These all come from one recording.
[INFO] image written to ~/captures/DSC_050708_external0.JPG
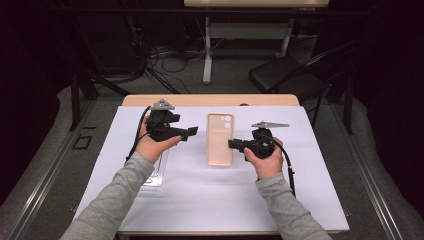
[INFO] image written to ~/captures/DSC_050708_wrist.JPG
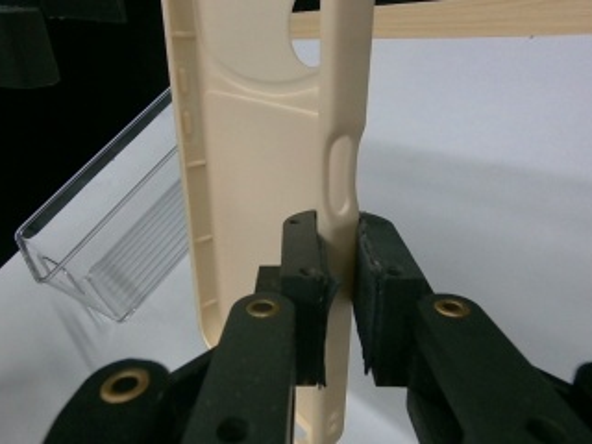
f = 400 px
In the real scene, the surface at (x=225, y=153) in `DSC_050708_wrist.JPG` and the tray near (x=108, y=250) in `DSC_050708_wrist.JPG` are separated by 30.9 centimeters, point to point.
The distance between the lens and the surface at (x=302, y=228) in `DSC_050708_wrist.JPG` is 8.3 centimeters.
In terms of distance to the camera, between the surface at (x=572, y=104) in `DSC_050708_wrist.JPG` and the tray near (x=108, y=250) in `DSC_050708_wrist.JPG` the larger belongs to the tray near (x=108, y=250) in `DSC_050708_wrist.JPG`.
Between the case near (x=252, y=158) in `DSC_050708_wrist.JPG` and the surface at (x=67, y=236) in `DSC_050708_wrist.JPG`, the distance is 40.6 centimeters.
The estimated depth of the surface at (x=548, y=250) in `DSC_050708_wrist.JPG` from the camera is 20.7 centimeters.
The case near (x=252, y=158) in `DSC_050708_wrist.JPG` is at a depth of 11.5 centimeters.
